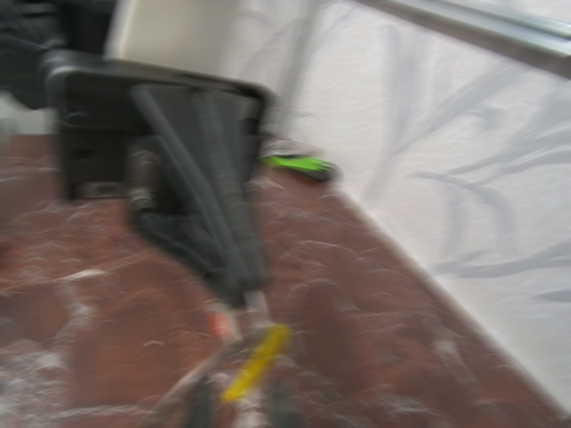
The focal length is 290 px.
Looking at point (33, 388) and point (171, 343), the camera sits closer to point (33, 388).
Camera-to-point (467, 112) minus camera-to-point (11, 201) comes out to 18.5 centimeters.
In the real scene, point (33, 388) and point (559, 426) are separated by 68.6 centimeters, point to point.
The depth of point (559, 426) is 47.5 centimeters.
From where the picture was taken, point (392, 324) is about 50.7 centimeters away.
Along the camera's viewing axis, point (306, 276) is 51.9 centimeters out.
